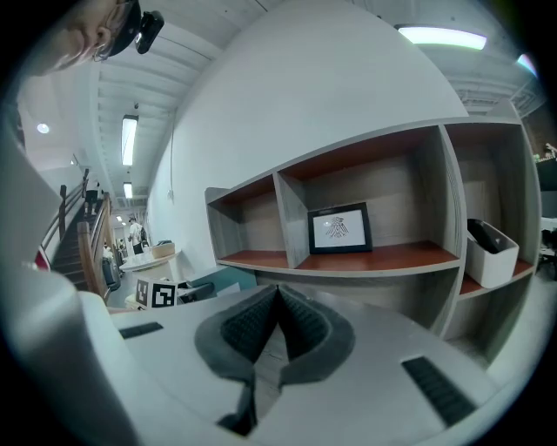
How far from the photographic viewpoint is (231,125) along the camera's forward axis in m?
0.539

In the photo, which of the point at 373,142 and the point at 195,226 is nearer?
the point at 373,142

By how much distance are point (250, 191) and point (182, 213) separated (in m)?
0.944

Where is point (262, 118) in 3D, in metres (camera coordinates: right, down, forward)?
(-0.062, -0.404, 0.433)

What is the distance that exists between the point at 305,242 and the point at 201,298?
31.1 centimetres

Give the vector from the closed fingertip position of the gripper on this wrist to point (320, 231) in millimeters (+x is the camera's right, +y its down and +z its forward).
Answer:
(114, -28, 217)

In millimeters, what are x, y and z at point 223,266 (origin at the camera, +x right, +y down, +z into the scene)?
(-189, 153, 418)

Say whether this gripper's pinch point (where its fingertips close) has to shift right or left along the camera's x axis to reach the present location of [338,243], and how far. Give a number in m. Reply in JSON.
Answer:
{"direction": "right", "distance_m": 0.150}

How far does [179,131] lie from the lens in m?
0.987

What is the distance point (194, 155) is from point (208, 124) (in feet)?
0.790

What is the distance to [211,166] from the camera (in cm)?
64.9

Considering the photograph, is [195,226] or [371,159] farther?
[195,226]

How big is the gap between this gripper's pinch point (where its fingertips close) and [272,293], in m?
0.012

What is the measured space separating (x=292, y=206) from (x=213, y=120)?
0.786 m

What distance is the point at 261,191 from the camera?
40.2 cm

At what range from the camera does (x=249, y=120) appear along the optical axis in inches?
18.54

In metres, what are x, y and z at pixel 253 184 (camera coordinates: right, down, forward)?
(-0.061, -0.092, 0.315)

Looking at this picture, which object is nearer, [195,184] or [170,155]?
[195,184]

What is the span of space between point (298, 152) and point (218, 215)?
1.159ft

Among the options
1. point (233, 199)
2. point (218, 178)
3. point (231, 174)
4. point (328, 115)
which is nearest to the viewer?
point (328, 115)

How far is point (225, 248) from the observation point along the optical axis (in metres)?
0.467

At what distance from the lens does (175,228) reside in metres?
1.146

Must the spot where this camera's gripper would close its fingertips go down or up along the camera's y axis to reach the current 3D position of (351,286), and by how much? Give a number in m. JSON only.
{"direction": "down", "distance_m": 0.122}

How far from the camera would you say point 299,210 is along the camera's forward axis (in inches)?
12.38

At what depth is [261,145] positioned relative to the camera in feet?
1.467

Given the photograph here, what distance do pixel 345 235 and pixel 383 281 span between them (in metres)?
0.161

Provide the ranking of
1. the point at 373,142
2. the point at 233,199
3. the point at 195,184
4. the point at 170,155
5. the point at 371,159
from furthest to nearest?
the point at 170,155
the point at 195,184
the point at 233,199
the point at 371,159
the point at 373,142
